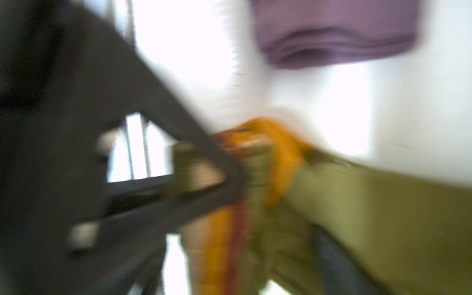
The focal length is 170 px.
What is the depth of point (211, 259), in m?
0.083
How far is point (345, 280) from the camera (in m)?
0.074
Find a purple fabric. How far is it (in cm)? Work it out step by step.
Pixel: (308, 33)
Edges: (256, 34), (416, 34)
Size in the image = 416 - 256 = 160 px
True size ~ 7.1 cm
Distance = focal length * true size / size in the image = 170 * 7.1 / 160 = 7.5 cm
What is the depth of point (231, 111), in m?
0.109
